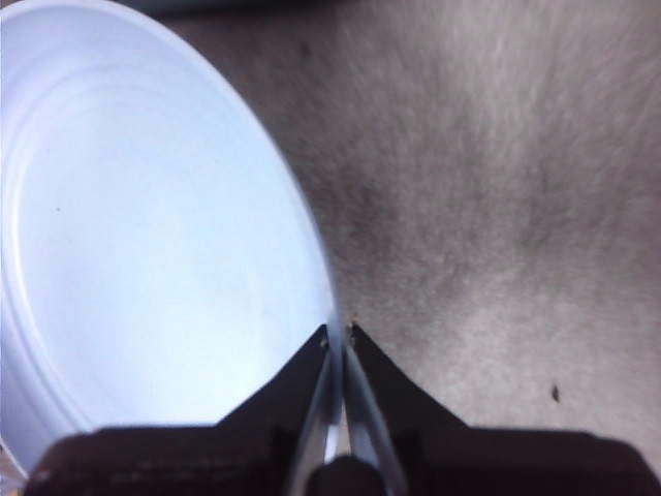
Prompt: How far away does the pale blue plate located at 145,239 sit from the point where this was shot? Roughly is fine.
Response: 18 centimetres

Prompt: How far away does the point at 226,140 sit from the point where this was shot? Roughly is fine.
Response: 15 centimetres

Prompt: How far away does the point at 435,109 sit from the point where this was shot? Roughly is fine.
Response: 18 centimetres

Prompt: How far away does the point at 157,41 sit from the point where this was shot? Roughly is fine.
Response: 15 centimetres

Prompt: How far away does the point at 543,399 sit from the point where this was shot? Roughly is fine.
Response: 16 centimetres

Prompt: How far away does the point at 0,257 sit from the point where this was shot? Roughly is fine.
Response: 21 centimetres

